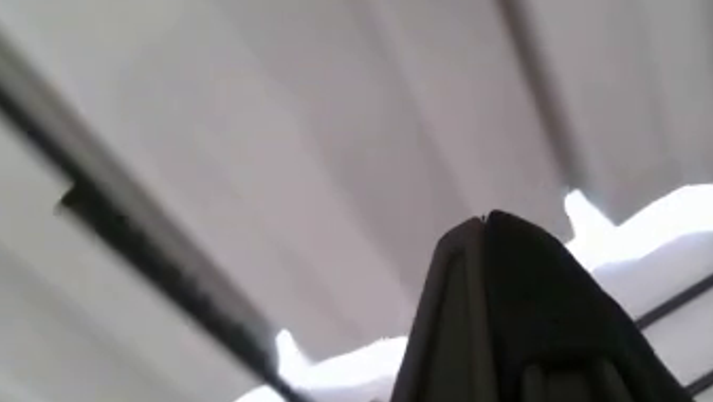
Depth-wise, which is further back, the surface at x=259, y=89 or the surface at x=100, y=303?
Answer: The surface at x=100, y=303.
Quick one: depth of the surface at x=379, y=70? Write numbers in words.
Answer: Ninety-four centimetres.
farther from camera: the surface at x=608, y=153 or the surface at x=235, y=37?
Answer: The surface at x=608, y=153.
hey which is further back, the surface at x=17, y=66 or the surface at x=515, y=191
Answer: The surface at x=515, y=191.
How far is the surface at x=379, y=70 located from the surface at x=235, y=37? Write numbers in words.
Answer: Nineteen centimetres.
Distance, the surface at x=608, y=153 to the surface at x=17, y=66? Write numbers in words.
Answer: Eighty-six centimetres.
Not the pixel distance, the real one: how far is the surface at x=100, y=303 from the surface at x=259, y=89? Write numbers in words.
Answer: Forty-two centimetres.
